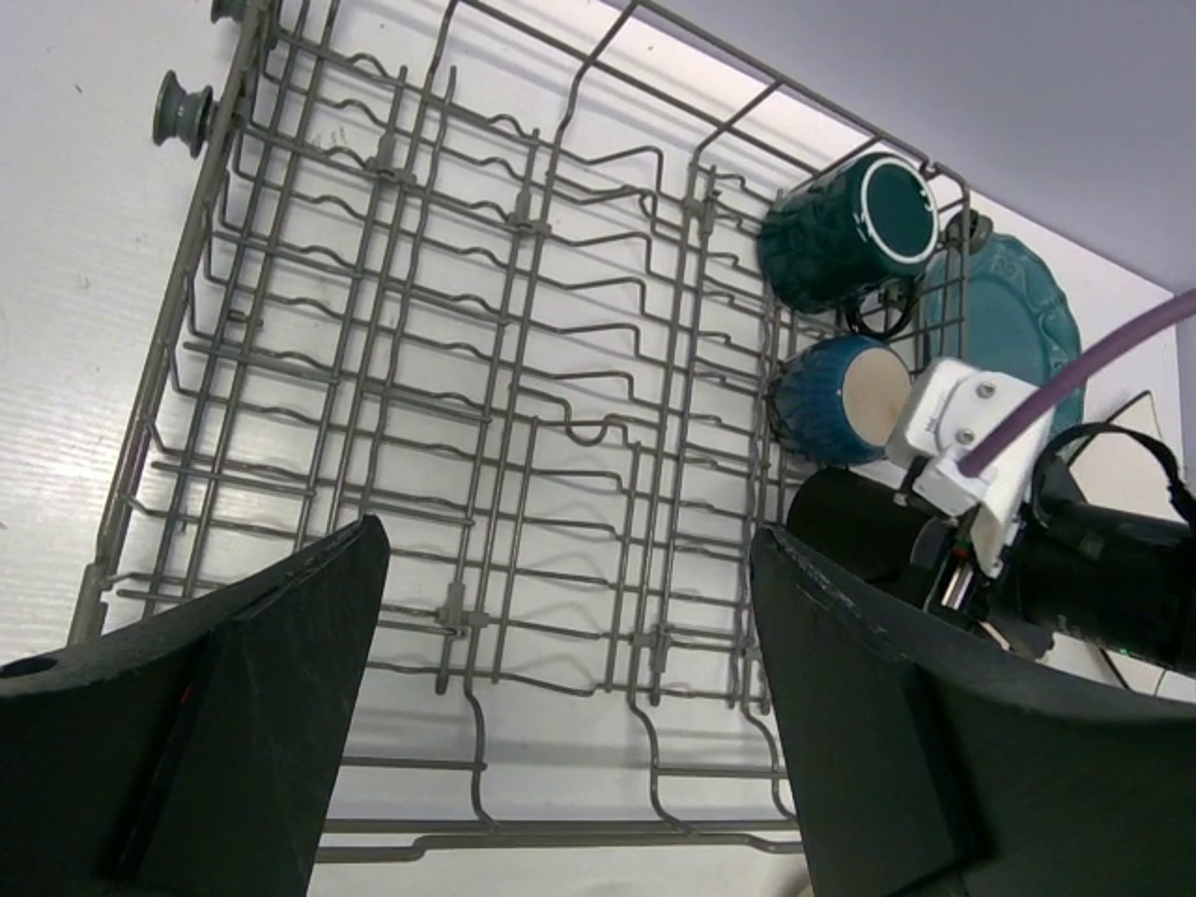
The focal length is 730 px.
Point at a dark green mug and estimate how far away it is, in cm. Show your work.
Position in the image: (849, 234)
Endpoints: (821, 174), (872, 290)
Size in pixels = sqrt((872 - 821)^2 + (290 - 174)^2) = 127 px
Physical size ≈ 8.3 cm
Depth = focal length * physical size / size in pixels = 730 * 8.3 / 127 = 47.7 cm
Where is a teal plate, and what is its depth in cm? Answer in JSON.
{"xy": [1023, 335], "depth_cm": 64.4}
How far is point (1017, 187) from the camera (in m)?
0.646
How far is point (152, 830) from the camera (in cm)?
7.4
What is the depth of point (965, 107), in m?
0.556
